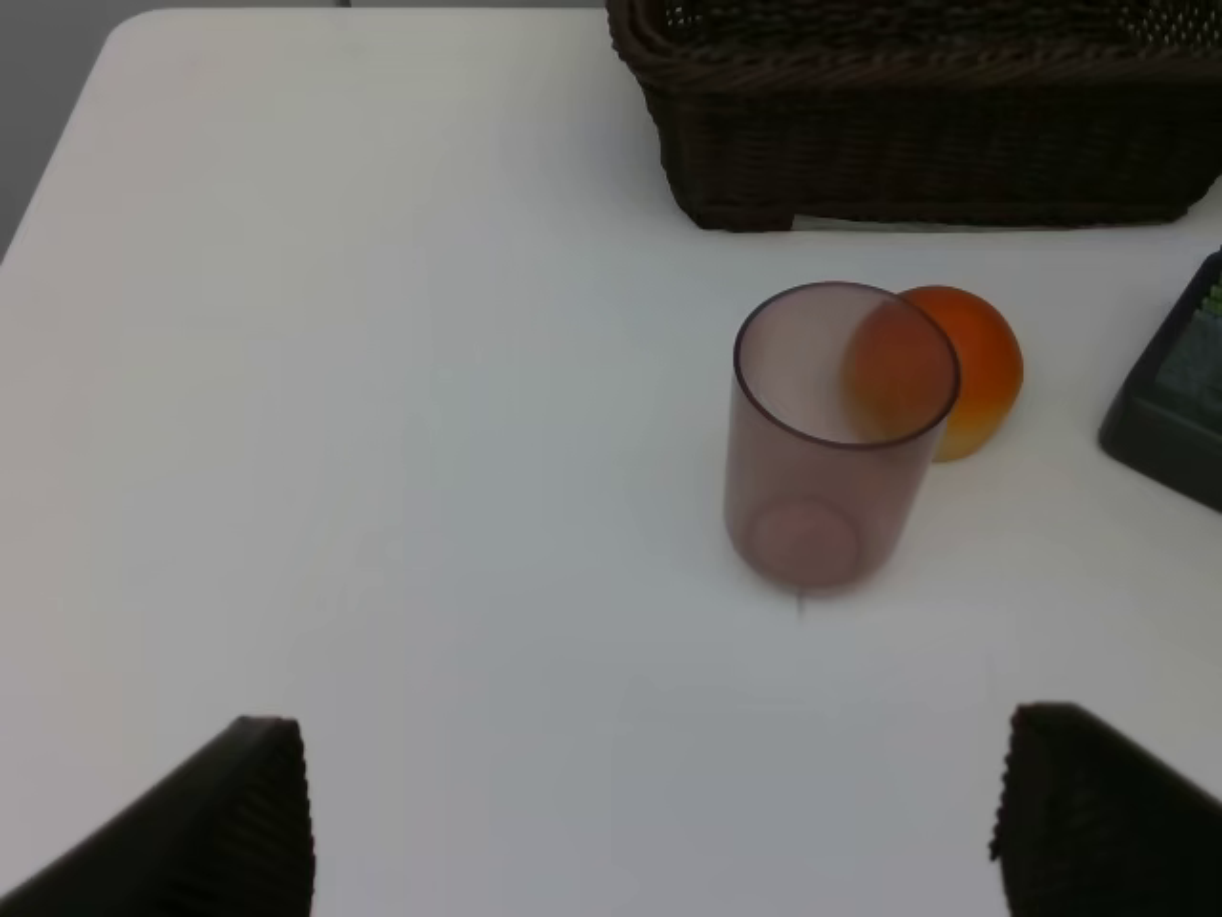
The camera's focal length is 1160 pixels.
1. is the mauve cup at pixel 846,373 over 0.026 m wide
yes
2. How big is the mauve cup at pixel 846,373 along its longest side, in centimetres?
10.7 cm
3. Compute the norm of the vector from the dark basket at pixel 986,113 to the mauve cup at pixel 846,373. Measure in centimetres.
13.6 cm
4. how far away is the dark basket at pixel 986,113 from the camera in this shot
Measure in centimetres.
46.1 cm
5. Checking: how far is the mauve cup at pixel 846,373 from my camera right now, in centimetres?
40.6 cm
